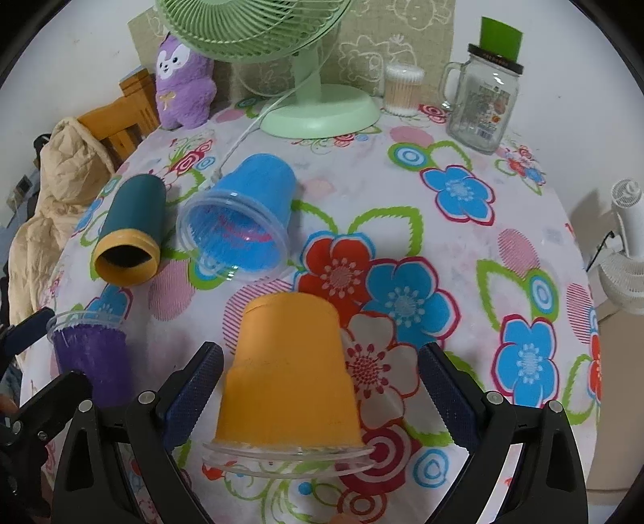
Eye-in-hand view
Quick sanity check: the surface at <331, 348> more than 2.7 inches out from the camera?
yep
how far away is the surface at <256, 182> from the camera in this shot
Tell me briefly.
Roughly 5.7 inches.
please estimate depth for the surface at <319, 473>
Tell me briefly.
4.4 inches, roughly.
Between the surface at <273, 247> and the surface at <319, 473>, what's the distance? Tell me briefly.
They're about 6.2 inches apart.
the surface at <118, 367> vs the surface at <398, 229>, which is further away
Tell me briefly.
The surface at <398, 229> is the more distant one.
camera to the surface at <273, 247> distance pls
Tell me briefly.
I'd estimate 7.2 inches.
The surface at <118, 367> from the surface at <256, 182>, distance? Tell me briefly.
My estimate is 6.4 inches.
